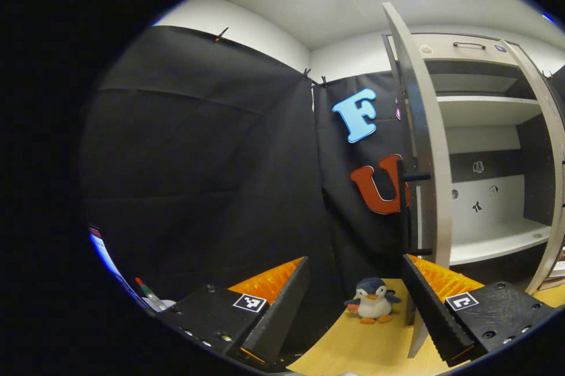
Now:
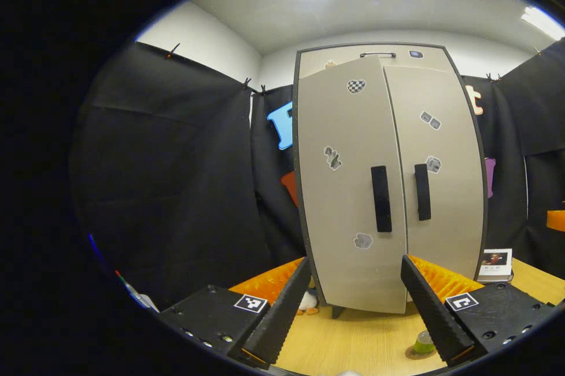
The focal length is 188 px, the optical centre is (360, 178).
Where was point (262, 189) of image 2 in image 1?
[329, 185]
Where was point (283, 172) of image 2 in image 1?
[353, 168]
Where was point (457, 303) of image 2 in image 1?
on the gripper
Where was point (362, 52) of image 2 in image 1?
[453, 41]
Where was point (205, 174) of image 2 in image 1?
[267, 167]
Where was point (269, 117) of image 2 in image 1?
[335, 109]
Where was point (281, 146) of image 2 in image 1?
[350, 139]
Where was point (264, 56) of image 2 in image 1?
[313, 51]
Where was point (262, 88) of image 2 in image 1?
[323, 80]
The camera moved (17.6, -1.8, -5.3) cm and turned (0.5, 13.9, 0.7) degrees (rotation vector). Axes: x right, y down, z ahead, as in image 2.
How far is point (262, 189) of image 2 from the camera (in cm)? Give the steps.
Match in image 1: (329, 185)
Lens distortion: too large to triangulate
Depth by eye ≈ 103.6 cm
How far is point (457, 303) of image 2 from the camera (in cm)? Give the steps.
Match in image 1: it moves with the camera, so can't triangulate
Depth by eye ≈ 5.9 cm
